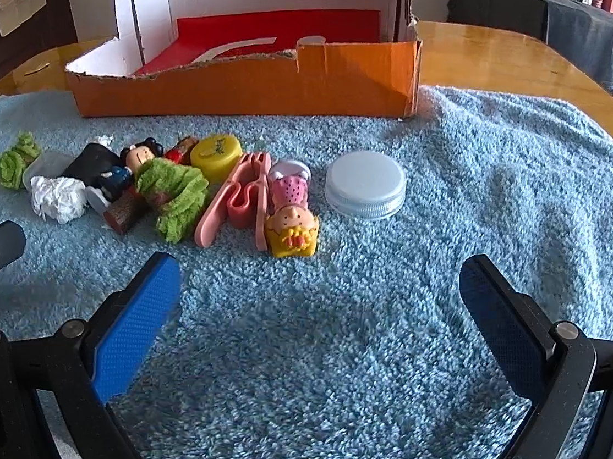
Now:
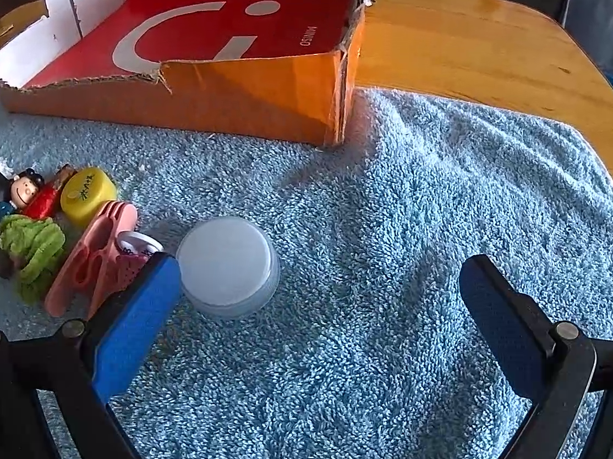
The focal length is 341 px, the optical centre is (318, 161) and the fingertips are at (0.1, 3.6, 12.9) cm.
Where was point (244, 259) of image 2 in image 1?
[384, 171]
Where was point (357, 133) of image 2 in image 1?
[424, 107]
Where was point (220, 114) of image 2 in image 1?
[327, 97]
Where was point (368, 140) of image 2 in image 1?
[434, 109]
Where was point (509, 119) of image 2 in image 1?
[521, 98]
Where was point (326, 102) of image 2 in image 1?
[408, 80]
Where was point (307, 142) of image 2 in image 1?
[389, 116]
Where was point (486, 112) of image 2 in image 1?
[504, 95]
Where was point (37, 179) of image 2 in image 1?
[157, 147]
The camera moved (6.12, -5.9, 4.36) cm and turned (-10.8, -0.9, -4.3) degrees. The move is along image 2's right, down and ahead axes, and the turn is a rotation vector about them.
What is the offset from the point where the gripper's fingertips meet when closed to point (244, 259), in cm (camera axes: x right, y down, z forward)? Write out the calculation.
Same point in image 1: (384, 171)
Lens distortion: small
With the camera's turn undone = (384, 171) rotated by (10.8, 0.9, 4.3) degrees = (392, 111)
Shift in x = 392 - 244 = 148 px
Pixels from centre = 392 - 318 = 74 px
Depth = (focal length * move right - pixels from centre * move ahead) / shift = (341 * 6.12 - 74 * 4.36) / 148 = (2086.92 - 322.64) / 148 = 1764.28 / 148 = 11.9 cm
Right of the camera ≈ -2.7 cm
Down from the camera ≈ 3.6 cm
Offset = (right, down, depth) - fingertips = (-2.7, 3.6, 11.9) - (0.1, 3.6, 12.9) = (-2.8, 0.0, -1.0) cm
If I closed now, would that point be between the fingertips? maybe
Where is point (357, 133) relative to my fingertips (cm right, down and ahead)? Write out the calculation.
Same point in image 1: (424, 107)
Lens distortion: small
With the camera's turn undone = (424, 107) rotated by (10.8, 0.9, 4.3) degrees = (442, 47)
Shift in y = 47 - 133 = -86 px
Pixels from centre = 47 - 161 = -114 px
Depth = (focal length * move down - pixels from centre * move ahead) / shift = (341 * (-5.9) - (-114) * 4.36) / (-86) = (-2011.9 - (-497.04)) / (-86) = -1514.86 / (-86) = 17.6 cm
Right of the camera = (x - centre x) * depth / focal length = (357 - 318) * 17.6 / 341 = 2.0 cm
Down from the camera = (y - centre y) * depth / focal length = (133 - 161) * 17.6 / 341 = -1.4 cm
Offset = (right, down, depth) - fingertips = (2.0, -1.4, 17.6) - (0.1, 3.6, 12.9) = (1.9, -5.0, 4.7) cm
If I closed now, would that point be between the fingertips? no
